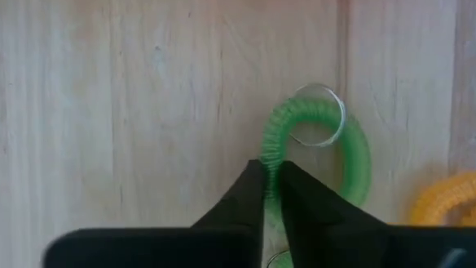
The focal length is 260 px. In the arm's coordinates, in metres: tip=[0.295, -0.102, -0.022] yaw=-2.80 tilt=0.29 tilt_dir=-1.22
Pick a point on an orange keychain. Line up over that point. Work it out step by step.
Orange keychain: at (456, 203)
Where the gripper would land: (268, 169)
Error right in the image ≈ 0.067 m
Error up in the image ≈ -0.009 m
Image right, in the arm's axes = (cos(yaw), sin(yaw)) = (cos(-2.80), sin(-2.80)) = (-0.942, -0.335)
Image up, in the arm's axes = (-sin(yaw), cos(yaw)) = (0.335, -0.942)
Move = error right * image right + error up * image up = 0.067 * (-0.942, -0.335) + (-0.009) * (0.335, -0.942) = (-0.066, -0.014) m
Target = tip + move = (0.295, -0.102) + (-0.066, -0.014) = (0.229, -0.116) m
Length of the move = sqrt((-0.066)^2 + (-0.014)^2) = 0.067 m
Lined up before the move (within 0.02 m)? 0.067 >= 0.02, so no
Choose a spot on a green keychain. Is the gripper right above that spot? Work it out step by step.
Green keychain: at (350, 150)
Where the gripper would land: (268, 169)
Error right in the image ≈ 0.029 m
Error up in the image ≈ 0.010 m
Image right, in the arm's axes = (cos(yaw), sin(yaw)) = (cos(-2.80), sin(-2.80)) = (-0.942, -0.335)
Image up, in the arm's axes = (-sin(yaw), cos(yaw)) = (0.335, -0.942)
Move = error right * image right + error up * image up = 0.029 * (-0.942, -0.335) + 0.010 * (0.335, -0.942) = (-0.024, -0.019) m
Target = tip + move = (0.295, -0.102) + (-0.024, -0.019) = (0.271, -0.121) m
Length of the move = sqrt((-0.024)^2 + (-0.019)^2) = 0.031 m
Lined up (within 0.02 m)? 0.031 >= 0.02, so no
